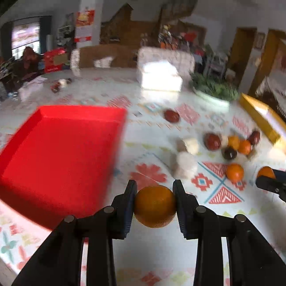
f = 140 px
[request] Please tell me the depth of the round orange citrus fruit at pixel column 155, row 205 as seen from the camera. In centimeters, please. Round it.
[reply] 9
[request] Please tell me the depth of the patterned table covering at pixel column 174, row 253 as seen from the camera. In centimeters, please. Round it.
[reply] 11
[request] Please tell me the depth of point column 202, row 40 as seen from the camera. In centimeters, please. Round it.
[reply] 325
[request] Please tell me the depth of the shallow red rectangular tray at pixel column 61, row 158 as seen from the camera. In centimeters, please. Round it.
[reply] 20
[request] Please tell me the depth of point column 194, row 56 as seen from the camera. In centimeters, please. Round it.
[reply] 226
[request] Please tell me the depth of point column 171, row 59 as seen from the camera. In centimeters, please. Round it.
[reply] 81
